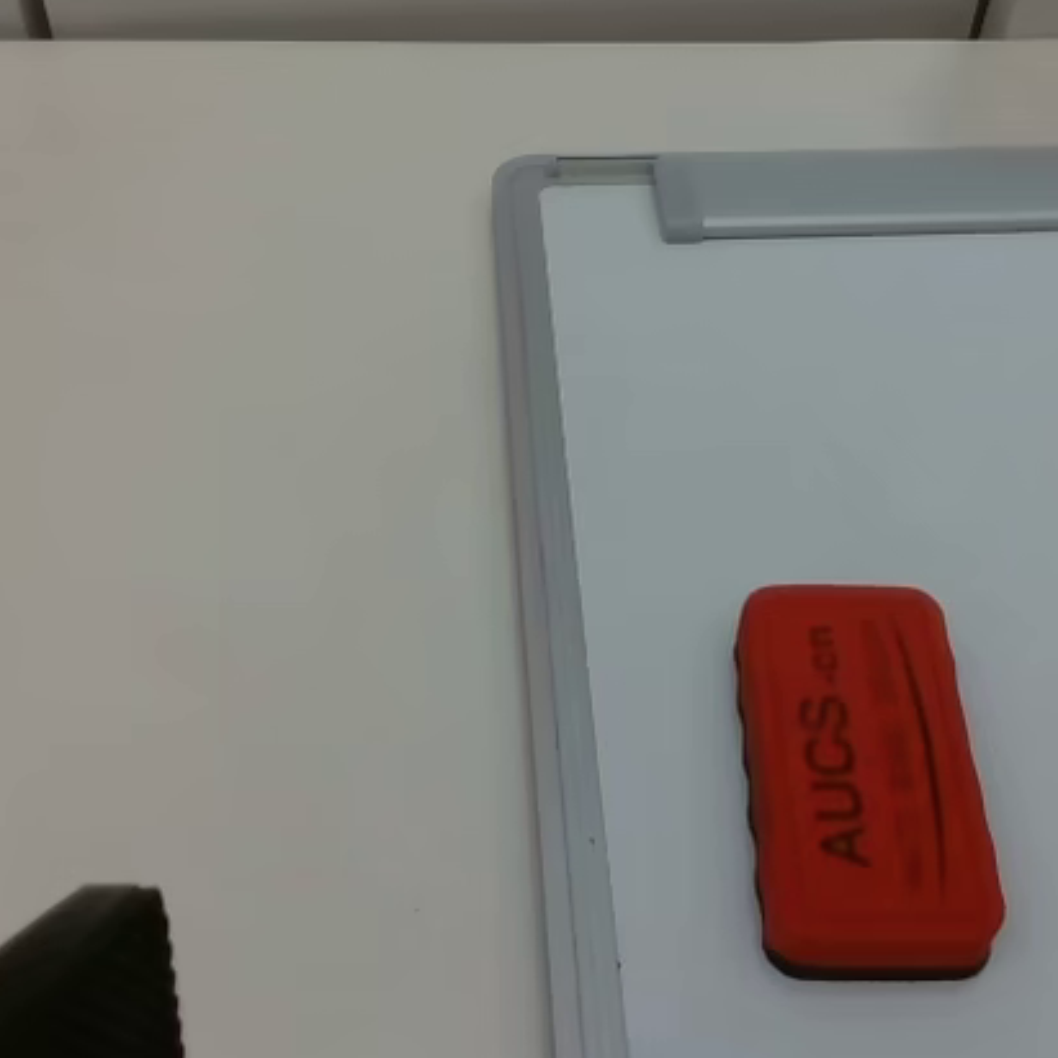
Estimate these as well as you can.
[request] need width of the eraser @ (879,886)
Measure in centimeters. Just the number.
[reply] 5.8
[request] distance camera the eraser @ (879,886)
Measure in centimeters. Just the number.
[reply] 37.9
